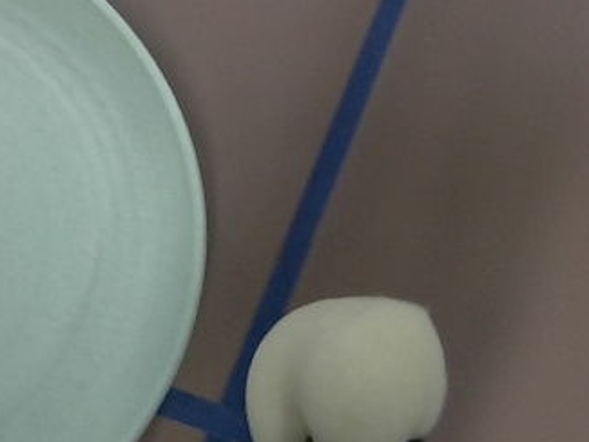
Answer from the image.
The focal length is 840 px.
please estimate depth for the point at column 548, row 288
0.331 m from the camera.

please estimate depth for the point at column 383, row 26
0.313 m from the camera.

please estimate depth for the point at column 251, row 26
0.296 m from the camera.

